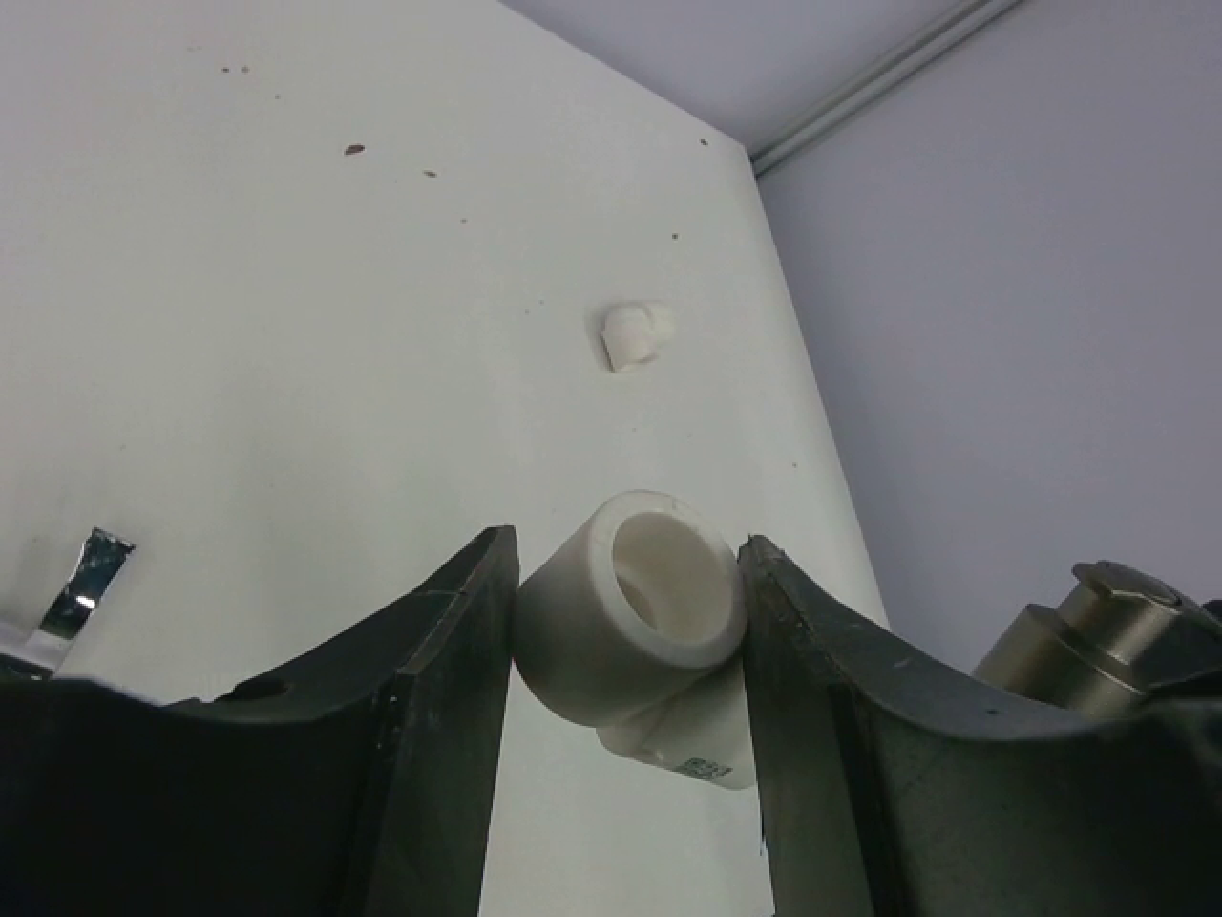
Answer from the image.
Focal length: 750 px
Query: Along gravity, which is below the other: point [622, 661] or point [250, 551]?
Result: point [250, 551]
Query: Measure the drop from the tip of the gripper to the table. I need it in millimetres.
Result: about 231 millimeters
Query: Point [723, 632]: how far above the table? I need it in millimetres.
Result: about 254 millimeters
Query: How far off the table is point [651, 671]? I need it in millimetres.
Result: about 249 millimeters
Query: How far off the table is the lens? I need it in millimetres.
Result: about 331 millimeters
